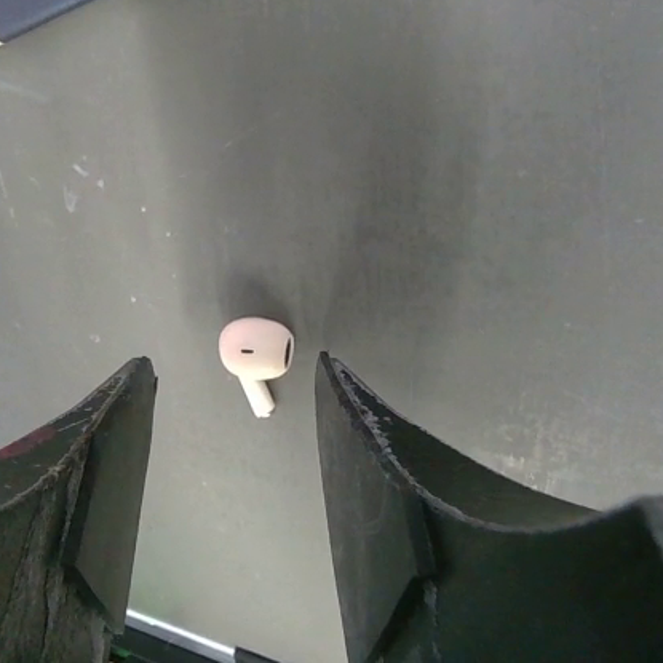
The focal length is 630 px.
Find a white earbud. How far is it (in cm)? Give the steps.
Position in the image: (256, 347)
Endpoints: (219, 352), (282, 375)
Size in pixels = sqrt((282 - 219)^2 + (375 - 352)^2) = 67 px
Real size ≈ 1.7 cm
Distance = focal length * real size / size in pixels = 630 * 1.7 / 67 = 16.0 cm
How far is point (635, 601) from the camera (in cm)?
3.4
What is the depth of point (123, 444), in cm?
10.9
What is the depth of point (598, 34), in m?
0.103
